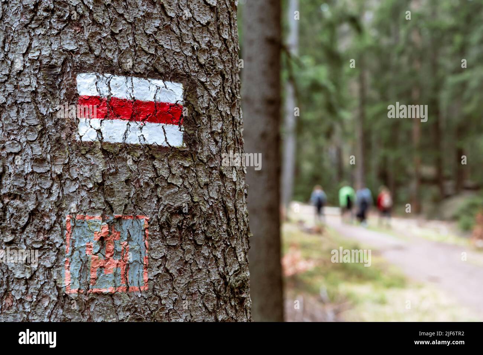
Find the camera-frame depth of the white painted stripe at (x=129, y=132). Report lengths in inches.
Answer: 29.3 inches
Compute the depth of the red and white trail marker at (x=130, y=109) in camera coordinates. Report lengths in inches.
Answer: 29.4 inches
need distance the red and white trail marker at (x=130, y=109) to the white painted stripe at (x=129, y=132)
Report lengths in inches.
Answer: 1.3 inches
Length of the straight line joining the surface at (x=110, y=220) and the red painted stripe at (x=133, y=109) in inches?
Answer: 6.4 inches
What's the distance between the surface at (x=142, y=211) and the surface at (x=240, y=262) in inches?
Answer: 6.5 inches
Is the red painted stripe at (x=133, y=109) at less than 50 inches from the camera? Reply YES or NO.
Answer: YES
